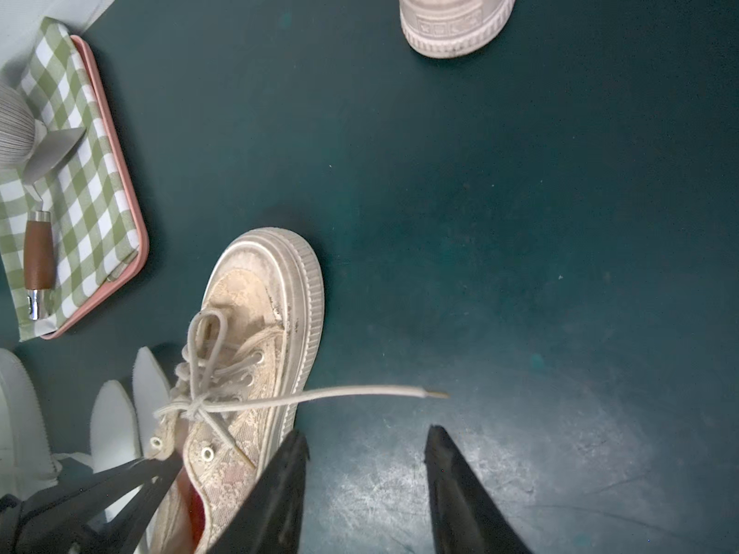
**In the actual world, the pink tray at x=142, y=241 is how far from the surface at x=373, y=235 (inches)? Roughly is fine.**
about 10 in

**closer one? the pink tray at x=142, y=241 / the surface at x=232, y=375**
the surface at x=232, y=375

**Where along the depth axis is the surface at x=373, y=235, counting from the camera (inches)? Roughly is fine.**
about 10 in

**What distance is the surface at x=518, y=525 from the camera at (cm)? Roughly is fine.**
about 21 cm

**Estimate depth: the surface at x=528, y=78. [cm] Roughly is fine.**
about 22 cm

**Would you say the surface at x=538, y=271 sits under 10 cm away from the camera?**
no

